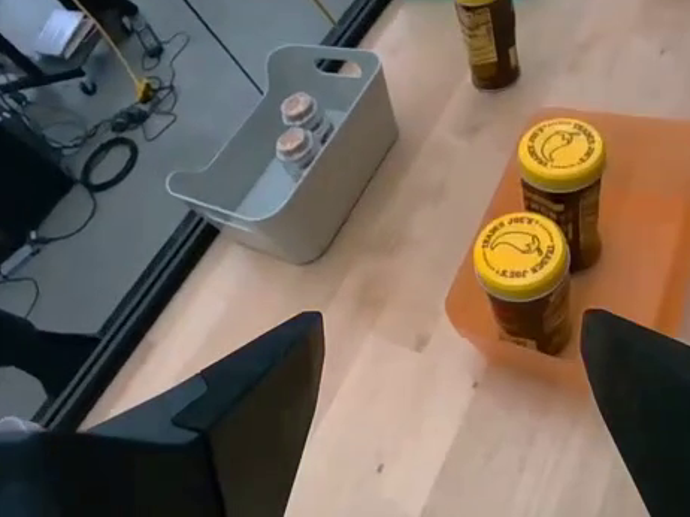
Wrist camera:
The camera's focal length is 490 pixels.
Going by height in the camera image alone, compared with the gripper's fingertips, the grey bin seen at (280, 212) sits higher.
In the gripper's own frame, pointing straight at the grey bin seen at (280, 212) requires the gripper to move down.
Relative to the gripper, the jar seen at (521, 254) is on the right.
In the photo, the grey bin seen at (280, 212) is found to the left of the gripper.
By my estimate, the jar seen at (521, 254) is 9.9in from the camera.
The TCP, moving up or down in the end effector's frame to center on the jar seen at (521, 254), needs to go 1.2in down.
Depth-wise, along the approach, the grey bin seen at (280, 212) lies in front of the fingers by 10.1in.
